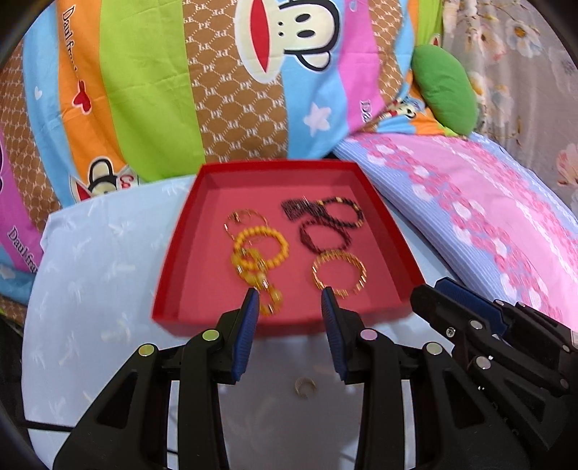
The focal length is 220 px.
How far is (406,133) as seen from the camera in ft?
1.533

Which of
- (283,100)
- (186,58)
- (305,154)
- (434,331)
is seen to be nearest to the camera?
(434,331)

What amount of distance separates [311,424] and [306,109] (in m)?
0.415

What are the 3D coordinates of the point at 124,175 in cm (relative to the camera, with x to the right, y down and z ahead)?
(-29.3, -10.6, 30.6)

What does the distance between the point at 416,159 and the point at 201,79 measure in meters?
0.409

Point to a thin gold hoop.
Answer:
(246, 218)

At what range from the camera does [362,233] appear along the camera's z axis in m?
0.282

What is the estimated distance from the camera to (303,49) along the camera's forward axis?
0.876 feet

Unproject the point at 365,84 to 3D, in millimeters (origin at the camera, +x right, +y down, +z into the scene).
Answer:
(160, -313, 367)

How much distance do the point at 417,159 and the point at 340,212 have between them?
0.739 ft

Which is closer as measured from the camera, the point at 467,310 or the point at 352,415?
the point at 467,310

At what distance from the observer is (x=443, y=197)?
0.954ft

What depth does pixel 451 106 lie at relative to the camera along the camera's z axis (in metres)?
0.477

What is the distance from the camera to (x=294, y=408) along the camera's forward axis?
0.467ft

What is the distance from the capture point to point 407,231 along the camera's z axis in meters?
0.289

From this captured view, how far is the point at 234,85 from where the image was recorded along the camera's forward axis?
0.270 m

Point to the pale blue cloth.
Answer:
[94,282]

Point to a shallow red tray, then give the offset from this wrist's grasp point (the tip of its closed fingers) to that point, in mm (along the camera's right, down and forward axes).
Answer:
(173, 282), offset (-114, 13, 66)

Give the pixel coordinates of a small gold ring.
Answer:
(304, 384)

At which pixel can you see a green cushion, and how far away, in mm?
(444, 87), 453 mm

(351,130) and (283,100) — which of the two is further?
(351,130)

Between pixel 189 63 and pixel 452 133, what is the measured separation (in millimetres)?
739

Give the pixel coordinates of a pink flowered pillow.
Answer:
[488,224]
